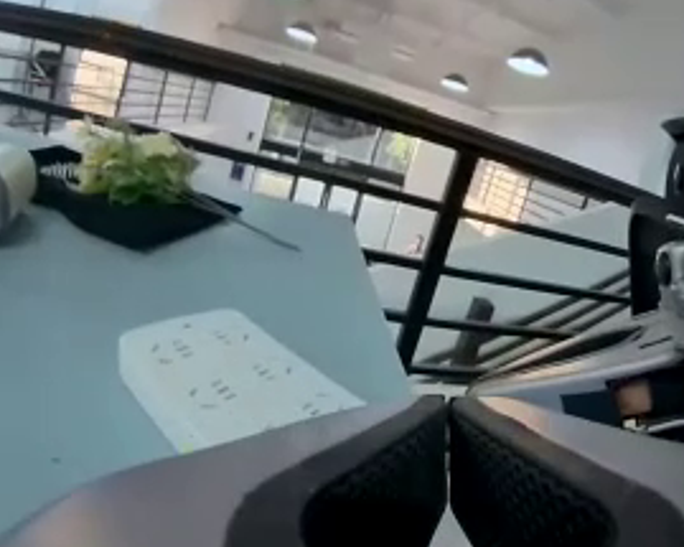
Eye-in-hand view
range to the spot at 179,410: 195 mm.
the spot at 209,237 camera depth: 482 mm.
nearer to lens (the spot at 326,309 / the spot at 136,347): The spot at 136,347.
the spot at 194,443 distance from lens: 188 mm.
depth reading for the spot at 148,380: 210 mm.
distance camera to the spot at 275,398: 218 mm.
